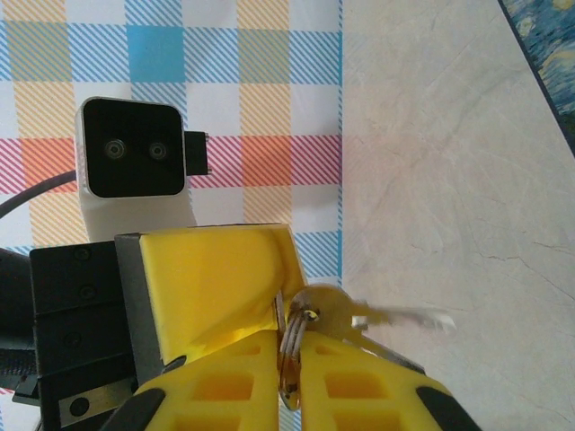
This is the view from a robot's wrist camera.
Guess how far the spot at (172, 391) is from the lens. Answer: Close to 6 cm.
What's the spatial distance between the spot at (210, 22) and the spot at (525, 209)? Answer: It comes to 54 cm.
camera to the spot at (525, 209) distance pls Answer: Looks like 22 cm.
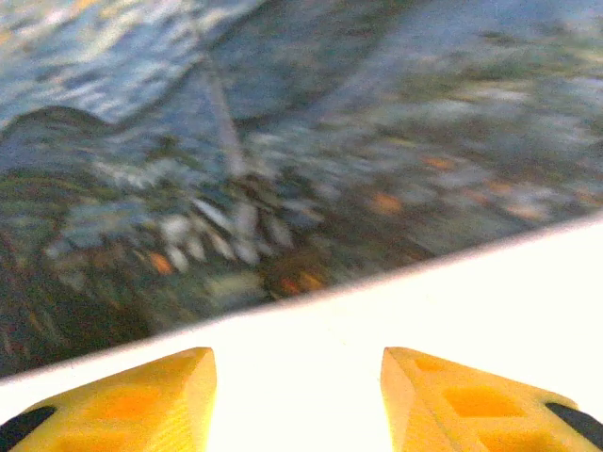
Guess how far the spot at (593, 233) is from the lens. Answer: Close to 15 cm.
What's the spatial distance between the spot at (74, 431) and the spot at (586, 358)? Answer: It comes to 21 cm.
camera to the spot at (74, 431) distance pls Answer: Looks like 6 cm.
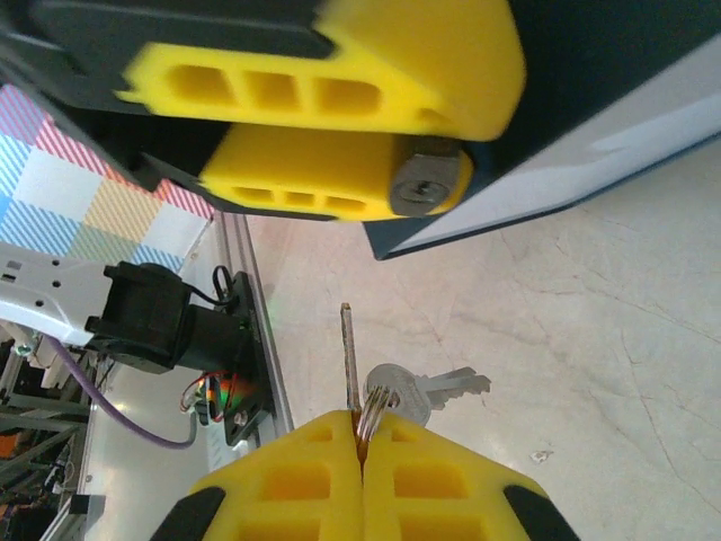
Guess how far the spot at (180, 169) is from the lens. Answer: Close to 11 cm.
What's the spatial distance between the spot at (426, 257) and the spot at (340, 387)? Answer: It comes to 12 cm.
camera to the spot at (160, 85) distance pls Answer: Looks like 7 cm.
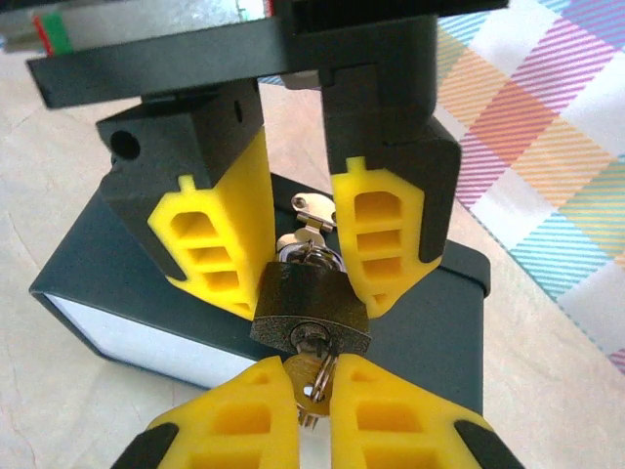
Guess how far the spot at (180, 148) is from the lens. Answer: Close to 7 cm.
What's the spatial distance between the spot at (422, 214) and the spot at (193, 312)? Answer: It comes to 9 cm.
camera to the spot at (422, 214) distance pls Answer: Looks like 8 cm.
